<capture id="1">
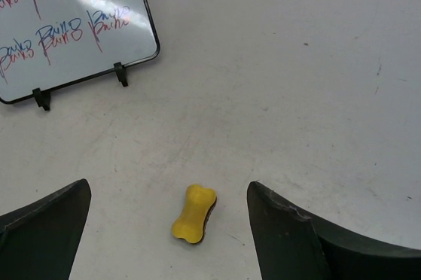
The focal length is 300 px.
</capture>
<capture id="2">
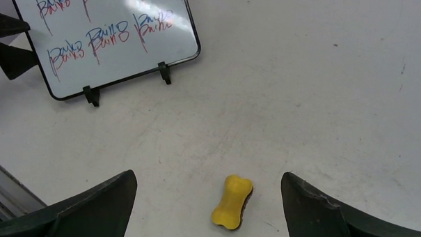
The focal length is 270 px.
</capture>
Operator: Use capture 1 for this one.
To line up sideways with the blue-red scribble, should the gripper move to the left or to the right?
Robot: left
